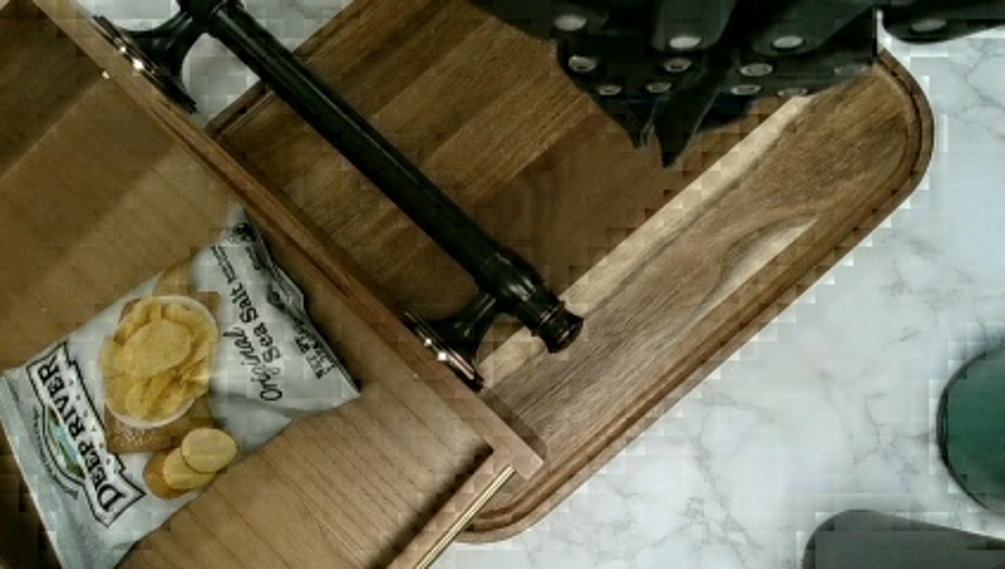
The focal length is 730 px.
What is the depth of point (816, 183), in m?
0.435
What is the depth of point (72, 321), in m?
0.425
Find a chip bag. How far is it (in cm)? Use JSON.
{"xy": [152, 392], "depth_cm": 36.9}
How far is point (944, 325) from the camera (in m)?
0.439
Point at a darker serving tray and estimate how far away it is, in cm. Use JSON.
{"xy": [733, 250], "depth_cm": 43.2}
